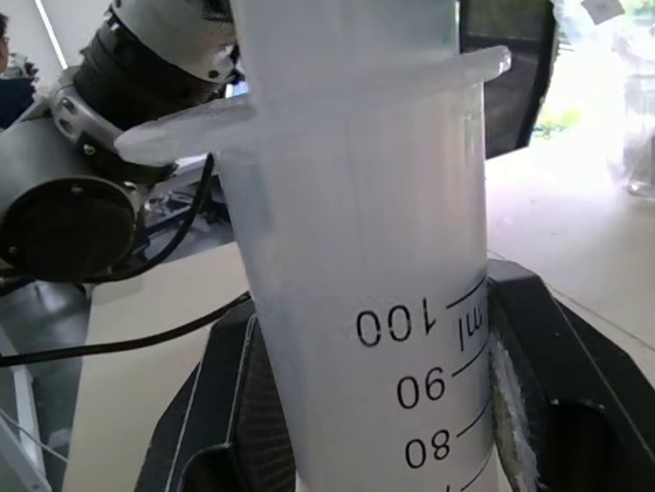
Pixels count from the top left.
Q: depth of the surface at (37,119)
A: Close to 10.0in.
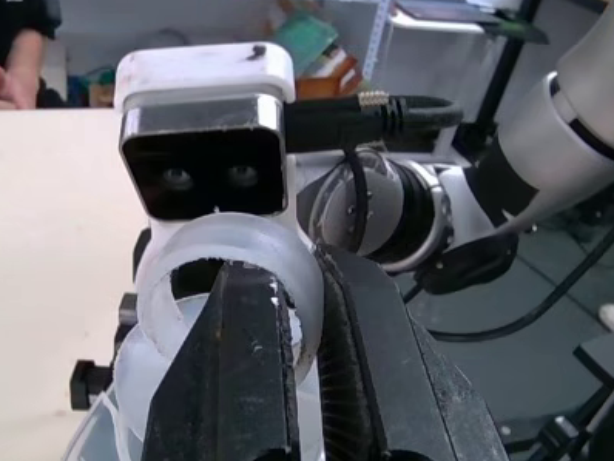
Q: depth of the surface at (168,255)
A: Close to 4.0in.
